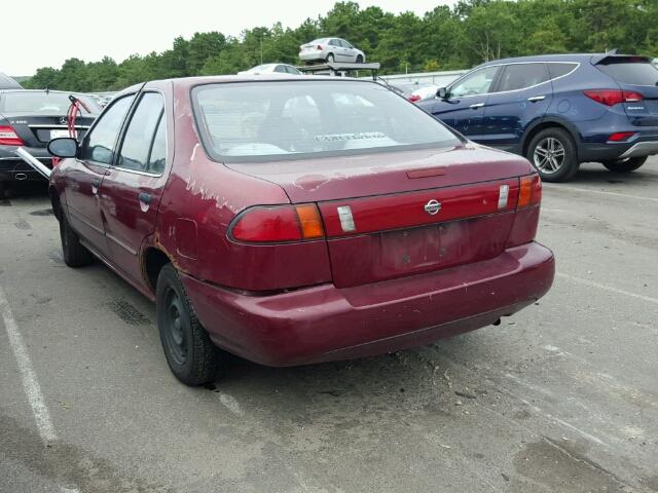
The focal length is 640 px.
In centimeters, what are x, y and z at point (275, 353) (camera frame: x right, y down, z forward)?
(-22, 45, 267)

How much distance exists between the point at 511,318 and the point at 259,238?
7.42 ft

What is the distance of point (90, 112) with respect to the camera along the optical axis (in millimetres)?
9070

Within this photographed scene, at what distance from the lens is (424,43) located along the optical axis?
240 feet

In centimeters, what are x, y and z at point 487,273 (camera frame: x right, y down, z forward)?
(75, 13, 305)

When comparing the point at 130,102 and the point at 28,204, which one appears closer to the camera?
the point at 130,102

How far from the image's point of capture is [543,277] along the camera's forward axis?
128 inches

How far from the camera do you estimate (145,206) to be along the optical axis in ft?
11.1

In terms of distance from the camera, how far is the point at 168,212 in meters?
3.13

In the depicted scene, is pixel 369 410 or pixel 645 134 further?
pixel 645 134

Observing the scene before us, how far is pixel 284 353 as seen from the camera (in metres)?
2.67

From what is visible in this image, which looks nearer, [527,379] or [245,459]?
[245,459]

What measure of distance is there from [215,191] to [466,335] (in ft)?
6.49

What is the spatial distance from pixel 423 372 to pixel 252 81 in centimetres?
189

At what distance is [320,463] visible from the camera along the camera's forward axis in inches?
105

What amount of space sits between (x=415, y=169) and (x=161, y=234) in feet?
4.23

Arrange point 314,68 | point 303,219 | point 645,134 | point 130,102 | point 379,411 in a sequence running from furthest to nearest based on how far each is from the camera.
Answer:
point 314,68
point 645,134
point 130,102
point 379,411
point 303,219

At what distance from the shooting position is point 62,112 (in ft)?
29.5

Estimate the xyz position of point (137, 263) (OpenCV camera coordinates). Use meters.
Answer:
(-1.10, 0.10, 3.70)

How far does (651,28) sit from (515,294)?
61.3 meters

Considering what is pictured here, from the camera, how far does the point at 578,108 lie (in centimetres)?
881

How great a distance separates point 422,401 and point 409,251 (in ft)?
2.71

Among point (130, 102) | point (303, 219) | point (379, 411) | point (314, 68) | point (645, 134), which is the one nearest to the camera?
point (303, 219)
